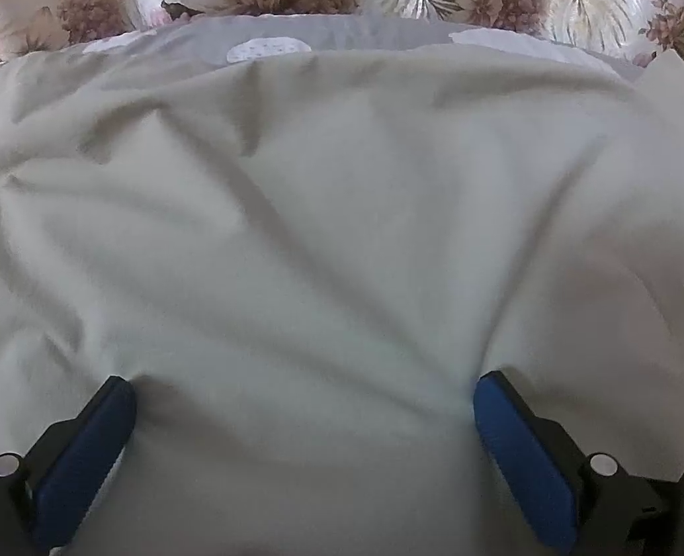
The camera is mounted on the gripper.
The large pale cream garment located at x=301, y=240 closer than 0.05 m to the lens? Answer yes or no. no
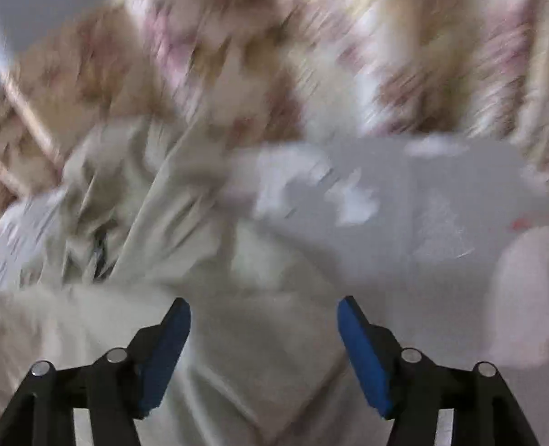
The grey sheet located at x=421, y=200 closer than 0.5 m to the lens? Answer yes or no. yes
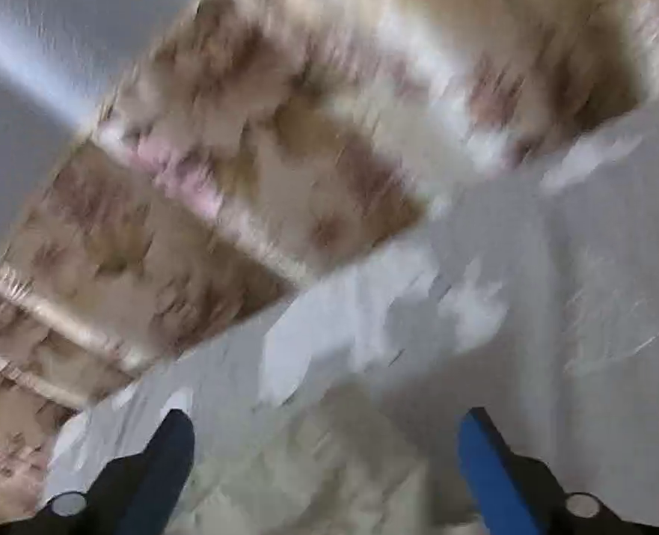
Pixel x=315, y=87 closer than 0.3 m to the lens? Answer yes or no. no
